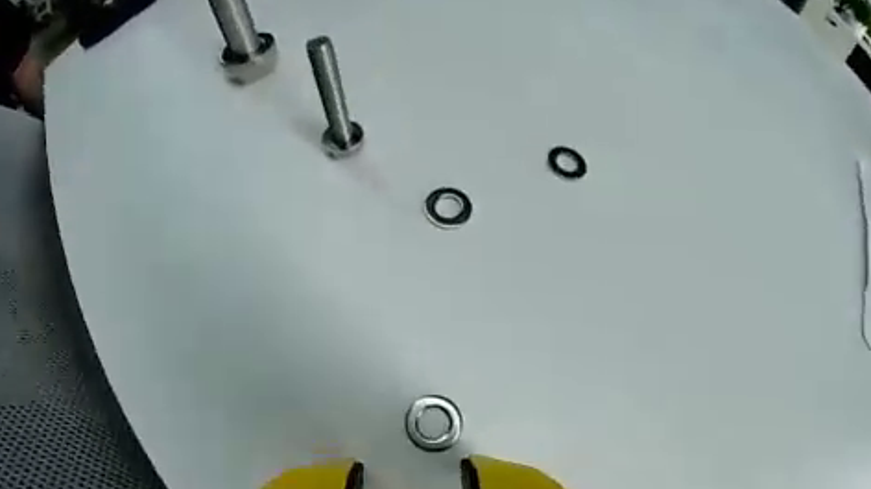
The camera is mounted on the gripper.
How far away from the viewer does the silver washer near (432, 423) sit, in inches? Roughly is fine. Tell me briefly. In this image, the depth of the silver washer near (432, 423) is roughly 5in.
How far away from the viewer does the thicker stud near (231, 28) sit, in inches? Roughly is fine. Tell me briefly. In this image, the depth of the thicker stud near (231, 28) is roughly 7in.
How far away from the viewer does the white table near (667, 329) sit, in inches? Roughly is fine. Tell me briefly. In this image, the depth of the white table near (667, 329) is roughly 5in.
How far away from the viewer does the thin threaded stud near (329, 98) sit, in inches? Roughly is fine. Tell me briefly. In this image, the depth of the thin threaded stud near (329, 98) is roughly 6in.
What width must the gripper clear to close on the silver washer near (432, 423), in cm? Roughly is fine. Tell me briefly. To fit around the silver washer near (432, 423), the fingers should spread 2cm.
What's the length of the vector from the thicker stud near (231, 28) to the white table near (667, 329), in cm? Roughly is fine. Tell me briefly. Going straight from the thicker stud near (231, 28) to the white table near (667, 329) covers 27cm.
